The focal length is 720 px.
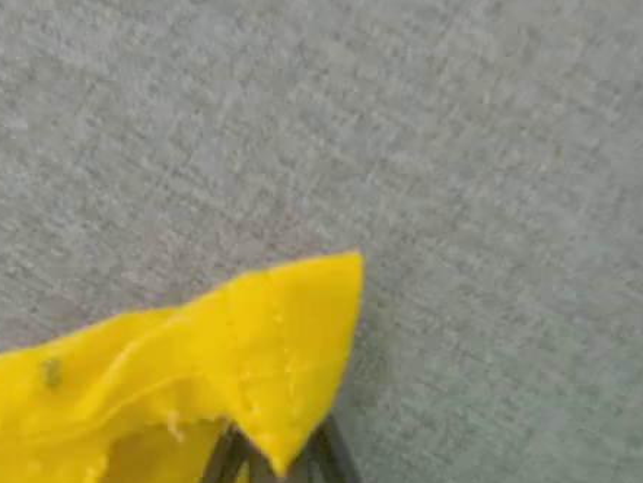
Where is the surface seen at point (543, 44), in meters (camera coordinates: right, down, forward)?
(0.030, -0.027, 0.104)

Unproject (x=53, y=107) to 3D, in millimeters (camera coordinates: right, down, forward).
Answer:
(-36, -18, 96)

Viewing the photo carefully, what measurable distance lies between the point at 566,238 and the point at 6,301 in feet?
0.249

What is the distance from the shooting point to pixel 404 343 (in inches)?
3.81

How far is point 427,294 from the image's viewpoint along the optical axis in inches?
3.85

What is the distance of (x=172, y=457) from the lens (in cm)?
8.9

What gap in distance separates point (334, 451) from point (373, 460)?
12 mm

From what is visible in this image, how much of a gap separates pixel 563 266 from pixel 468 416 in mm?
24

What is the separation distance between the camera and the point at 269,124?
98 millimetres

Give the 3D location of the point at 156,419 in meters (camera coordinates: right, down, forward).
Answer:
(-0.021, 0.023, 0.088)

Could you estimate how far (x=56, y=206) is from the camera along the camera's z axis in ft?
0.310

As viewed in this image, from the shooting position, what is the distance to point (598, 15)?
105 mm

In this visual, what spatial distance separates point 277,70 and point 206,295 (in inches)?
1.27

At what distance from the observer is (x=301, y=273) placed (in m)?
0.089

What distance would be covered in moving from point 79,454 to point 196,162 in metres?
0.041

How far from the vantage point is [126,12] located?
0.323 ft

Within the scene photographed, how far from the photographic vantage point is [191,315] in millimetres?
89

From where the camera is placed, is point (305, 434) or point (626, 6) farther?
point (626, 6)
